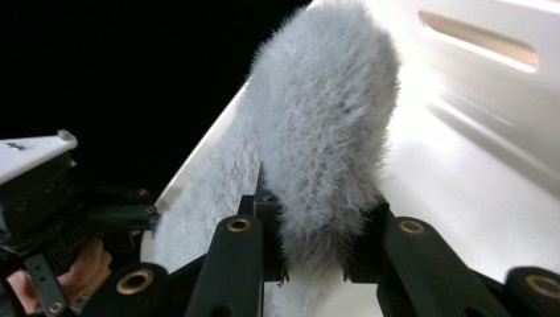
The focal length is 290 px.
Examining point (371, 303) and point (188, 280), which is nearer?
point (188, 280)

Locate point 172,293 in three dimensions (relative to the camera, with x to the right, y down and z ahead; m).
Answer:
(-0.023, 0.028, 0.060)

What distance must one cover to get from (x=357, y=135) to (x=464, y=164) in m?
0.152

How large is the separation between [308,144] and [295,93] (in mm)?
15

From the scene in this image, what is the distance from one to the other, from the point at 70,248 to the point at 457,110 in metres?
0.305

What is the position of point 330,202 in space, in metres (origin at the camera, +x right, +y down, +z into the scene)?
(0.014, 0.012, 0.077)

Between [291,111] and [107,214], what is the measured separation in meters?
0.200

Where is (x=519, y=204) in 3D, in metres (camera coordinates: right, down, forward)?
(0.137, 0.026, 0.162)

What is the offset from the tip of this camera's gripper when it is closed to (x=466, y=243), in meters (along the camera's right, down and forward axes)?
(0.104, 0.045, 0.060)

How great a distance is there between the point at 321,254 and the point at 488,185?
151mm

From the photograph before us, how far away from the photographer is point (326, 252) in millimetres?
80

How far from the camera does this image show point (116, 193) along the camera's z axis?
23.2cm

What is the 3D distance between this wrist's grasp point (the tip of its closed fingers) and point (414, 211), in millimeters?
126

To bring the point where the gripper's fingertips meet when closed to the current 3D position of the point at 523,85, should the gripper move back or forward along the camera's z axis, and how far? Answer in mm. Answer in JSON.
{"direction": "forward", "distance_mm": 32}

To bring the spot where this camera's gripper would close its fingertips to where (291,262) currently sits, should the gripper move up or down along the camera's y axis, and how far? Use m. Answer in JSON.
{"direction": "down", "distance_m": 0.023}

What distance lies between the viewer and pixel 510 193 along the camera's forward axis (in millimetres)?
167

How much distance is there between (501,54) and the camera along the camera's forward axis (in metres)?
0.142

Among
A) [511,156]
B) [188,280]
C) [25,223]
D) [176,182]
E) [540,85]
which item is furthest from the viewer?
[176,182]

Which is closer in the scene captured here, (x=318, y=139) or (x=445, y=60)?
(x=318, y=139)

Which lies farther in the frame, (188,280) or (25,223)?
(25,223)

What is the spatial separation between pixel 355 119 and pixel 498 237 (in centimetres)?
14.7

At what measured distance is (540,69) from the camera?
4.94 inches

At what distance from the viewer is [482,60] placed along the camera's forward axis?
0.157 m

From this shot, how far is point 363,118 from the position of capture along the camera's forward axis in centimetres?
7.7

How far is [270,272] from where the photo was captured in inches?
3.24

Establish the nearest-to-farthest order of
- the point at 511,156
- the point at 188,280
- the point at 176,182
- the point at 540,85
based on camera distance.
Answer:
the point at 188,280, the point at 540,85, the point at 511,156, the point at 176,182

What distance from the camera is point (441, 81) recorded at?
21.0 cm
